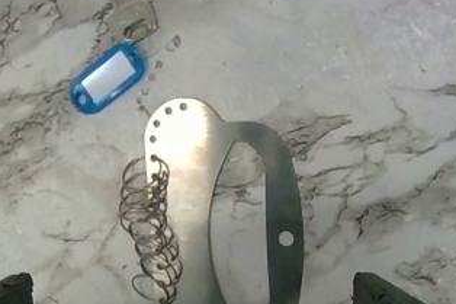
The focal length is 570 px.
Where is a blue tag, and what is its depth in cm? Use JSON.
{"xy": [118, 69], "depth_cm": 30.7}
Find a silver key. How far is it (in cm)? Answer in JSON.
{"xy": [131, 21], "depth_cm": 30.4}
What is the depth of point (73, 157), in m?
0.325
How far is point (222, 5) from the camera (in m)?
0.293
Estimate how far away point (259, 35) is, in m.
0.290
